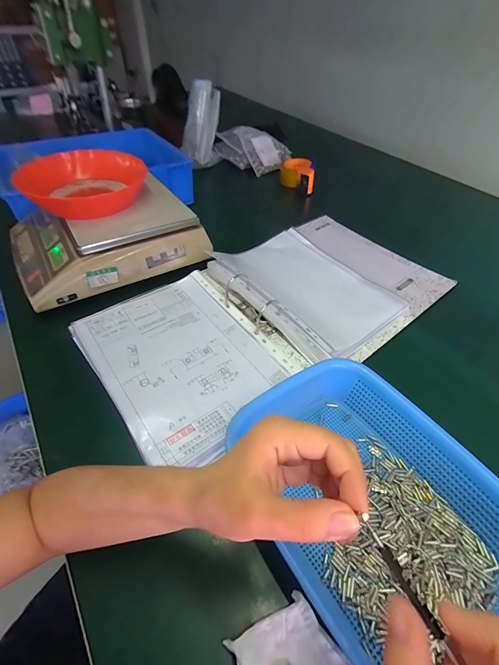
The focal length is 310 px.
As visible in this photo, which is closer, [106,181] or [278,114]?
[106,181]

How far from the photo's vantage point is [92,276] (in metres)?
0.499

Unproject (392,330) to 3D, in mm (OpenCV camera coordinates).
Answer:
(244, -4, 534)

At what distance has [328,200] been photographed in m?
1.274

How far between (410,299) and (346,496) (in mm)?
506

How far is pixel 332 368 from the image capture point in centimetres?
39.6

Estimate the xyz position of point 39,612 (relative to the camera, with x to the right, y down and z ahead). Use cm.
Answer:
(-28.5, 38.0, 42.6)

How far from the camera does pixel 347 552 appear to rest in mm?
314

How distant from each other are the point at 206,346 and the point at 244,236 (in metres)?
0.676

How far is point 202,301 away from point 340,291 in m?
0.253

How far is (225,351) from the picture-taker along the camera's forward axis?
48.1 centimetres

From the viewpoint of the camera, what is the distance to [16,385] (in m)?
1.178

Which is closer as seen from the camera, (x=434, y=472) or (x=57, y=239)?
(x=434, y=472)

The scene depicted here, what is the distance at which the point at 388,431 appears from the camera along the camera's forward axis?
39.0cm

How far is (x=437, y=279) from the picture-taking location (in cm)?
61.9

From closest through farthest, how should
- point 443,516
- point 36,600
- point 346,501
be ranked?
point 346,501, point 443,516, point 36,600

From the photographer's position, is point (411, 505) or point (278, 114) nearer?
point (411, 505)

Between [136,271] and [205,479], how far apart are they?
16.87 inches

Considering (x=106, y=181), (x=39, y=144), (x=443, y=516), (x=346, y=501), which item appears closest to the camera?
(x=346, y=501)

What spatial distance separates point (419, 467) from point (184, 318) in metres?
0.387

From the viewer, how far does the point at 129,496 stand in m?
0.224

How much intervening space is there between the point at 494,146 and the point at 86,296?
2.151 m

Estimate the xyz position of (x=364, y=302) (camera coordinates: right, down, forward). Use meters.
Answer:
(0.206, -0.054, 0.561)
